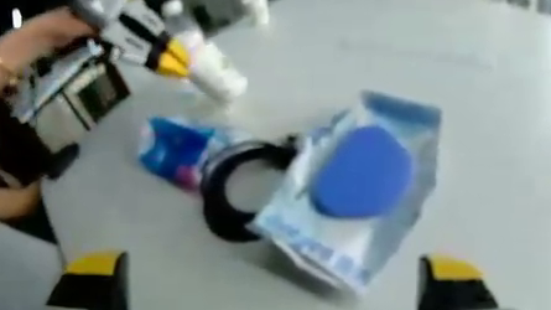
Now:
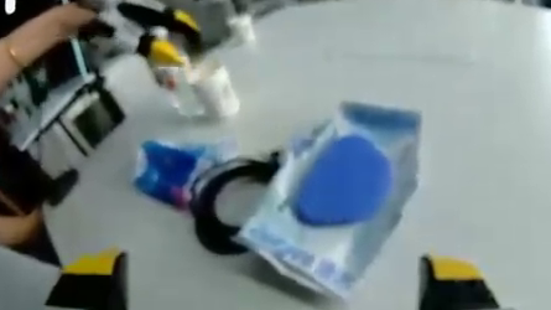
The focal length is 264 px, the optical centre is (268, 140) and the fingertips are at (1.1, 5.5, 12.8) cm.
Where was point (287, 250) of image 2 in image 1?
[304, 241]
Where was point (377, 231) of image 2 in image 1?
[395, 226]
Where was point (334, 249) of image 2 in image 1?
[353, 243]
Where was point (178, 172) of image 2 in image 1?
[188, 152]
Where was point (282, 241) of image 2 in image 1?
[299, 231]
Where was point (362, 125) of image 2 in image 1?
[382, 116]
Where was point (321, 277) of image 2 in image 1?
[340, 271]
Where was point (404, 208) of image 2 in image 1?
[423, 205]
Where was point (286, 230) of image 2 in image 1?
[303, 220]
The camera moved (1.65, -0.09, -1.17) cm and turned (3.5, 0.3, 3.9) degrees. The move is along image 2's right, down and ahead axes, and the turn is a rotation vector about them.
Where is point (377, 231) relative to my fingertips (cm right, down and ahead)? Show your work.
Match in image 1: (395, 226)
Lens distortion: too large to triangulate
Depth by eye ≈ 18.9 cm
Right of the camera ≈ 8.6 cm
Down from the camera ≈ 7.2 cm
From the fingertips = (right, down, depth) - fingertips = (8.6, 7.2, 18.9) - (1.1, 5.5, 12.8) = (7.5, 1.7, 6.1) cm
Would closing now pinch that exact spot? no
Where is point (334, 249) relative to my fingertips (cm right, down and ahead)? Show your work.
Match in image 1: (353, 243)
Lens distortion: too large to triangulate
Depth by eye ≈ 19.0 cm
Right of the camera ≈ 5.2 cm
Down from the camera ≈ 8.6 cm
From the fingertips = (right, down, depth) - fingertips = (5.2, 8.6, 19.0) - (1.1, 5.5, 12.8) = (4.1, 3.1, 6.2) cm
Would closing now pinch that exact spot? no
